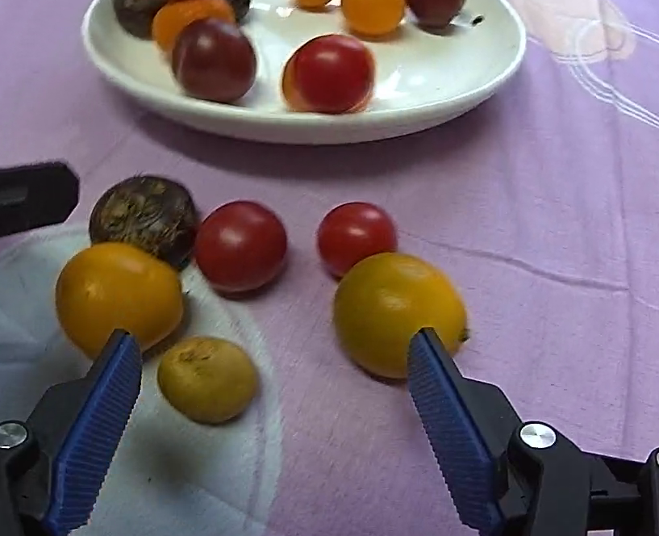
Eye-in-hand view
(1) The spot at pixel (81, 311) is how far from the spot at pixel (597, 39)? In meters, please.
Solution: My estimate is 0.362 m.
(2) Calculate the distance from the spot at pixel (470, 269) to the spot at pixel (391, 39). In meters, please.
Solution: ~0.163 m
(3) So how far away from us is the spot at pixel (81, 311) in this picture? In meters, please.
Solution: It's about 0.134 m away.
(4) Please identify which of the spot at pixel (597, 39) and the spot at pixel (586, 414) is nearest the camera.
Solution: Should be the spot at pixel (586, 414).
